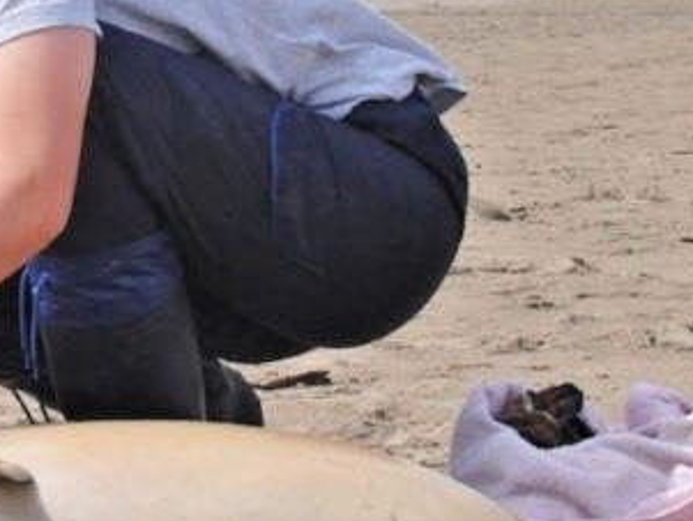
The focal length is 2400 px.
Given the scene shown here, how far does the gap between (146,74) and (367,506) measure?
63 centimetres

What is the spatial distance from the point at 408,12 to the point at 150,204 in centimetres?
1331

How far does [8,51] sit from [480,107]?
7077 millimetres

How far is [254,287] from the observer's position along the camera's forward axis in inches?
125

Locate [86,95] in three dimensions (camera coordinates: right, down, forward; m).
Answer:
(-0.31, -0.20, 2.84)

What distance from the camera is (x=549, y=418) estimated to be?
3.48m

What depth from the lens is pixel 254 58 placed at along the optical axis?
318cm

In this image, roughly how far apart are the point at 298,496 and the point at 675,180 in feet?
15.1

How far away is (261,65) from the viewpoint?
10.5ft

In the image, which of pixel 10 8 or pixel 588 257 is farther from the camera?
pixel 588 257

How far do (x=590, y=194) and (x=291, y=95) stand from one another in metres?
3.90

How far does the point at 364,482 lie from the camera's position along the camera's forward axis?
9.57ft

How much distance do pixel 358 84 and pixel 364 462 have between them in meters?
0.56

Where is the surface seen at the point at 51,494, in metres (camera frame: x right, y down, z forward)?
(-0.36, 0.29, 2.91)

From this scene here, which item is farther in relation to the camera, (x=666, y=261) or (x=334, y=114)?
(x=666, y=261)

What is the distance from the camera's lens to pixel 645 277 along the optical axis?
565cm

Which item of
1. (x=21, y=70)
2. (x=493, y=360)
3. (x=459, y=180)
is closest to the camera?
(x=21, y=70)

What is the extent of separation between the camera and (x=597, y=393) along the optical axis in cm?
444

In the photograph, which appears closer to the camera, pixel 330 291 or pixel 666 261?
pixel 330 291

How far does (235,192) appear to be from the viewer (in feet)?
10.2

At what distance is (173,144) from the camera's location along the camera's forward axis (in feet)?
10.1

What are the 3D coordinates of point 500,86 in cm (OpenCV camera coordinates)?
(68, -77, 1066)

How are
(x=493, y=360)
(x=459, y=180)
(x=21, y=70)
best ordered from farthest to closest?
(x=493, y=360) → (x=459, y=180) → (x=21, y=70)
